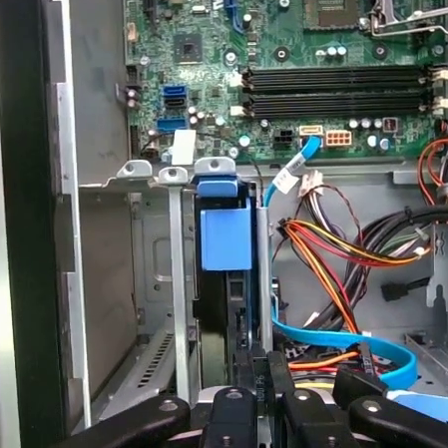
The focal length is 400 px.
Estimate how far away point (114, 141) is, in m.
0.28
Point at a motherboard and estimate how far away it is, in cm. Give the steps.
Pixel: (261, 61)
Opposite edges: (127, 66), (443, 66)
Apparent size = 443 − 127 = 316 px
True size ≈ 23.5 cm
Distance from the camera = focal length × true size ÷ apparent size = 400 × 23.5 ÷ 316 = 29.7 cm
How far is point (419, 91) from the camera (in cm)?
29.6
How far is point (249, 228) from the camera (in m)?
0.17
